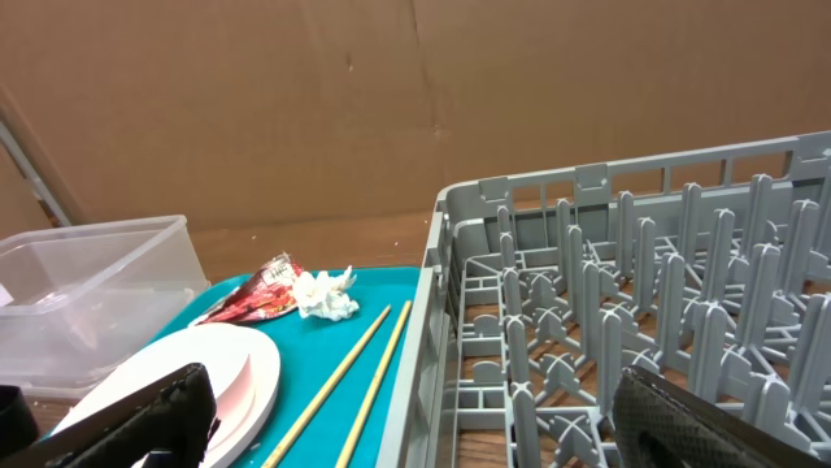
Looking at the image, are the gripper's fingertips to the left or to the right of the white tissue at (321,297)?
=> right
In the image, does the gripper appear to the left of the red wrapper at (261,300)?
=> nope
